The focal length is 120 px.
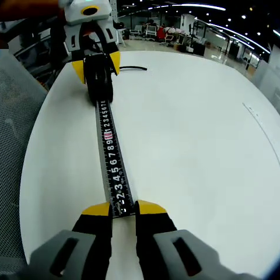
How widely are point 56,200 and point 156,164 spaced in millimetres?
138

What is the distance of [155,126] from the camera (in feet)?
0.642

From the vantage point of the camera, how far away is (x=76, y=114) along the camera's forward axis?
20.4 centimetres

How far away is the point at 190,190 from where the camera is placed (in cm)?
13.8

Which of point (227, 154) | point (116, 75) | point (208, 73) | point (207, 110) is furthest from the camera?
point (208, 73)

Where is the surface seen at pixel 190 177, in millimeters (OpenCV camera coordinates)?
(68, 48, 149)

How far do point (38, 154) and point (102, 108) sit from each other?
0.447ft

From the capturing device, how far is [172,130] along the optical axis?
0.633 ft

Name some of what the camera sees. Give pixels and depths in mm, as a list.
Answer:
- case (98, 78): 178 mm

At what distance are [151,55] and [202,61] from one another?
304mm

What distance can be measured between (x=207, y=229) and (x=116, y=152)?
0.157m

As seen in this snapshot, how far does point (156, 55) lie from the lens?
44.7 cm

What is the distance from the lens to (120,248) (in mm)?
93

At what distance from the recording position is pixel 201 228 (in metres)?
0.109

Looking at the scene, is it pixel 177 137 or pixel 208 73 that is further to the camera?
pixel 208 73

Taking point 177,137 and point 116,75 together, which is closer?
point 177,137

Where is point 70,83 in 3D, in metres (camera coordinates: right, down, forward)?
(-0.190, -0.162, 0.279)

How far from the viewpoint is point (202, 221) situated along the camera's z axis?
0.114m
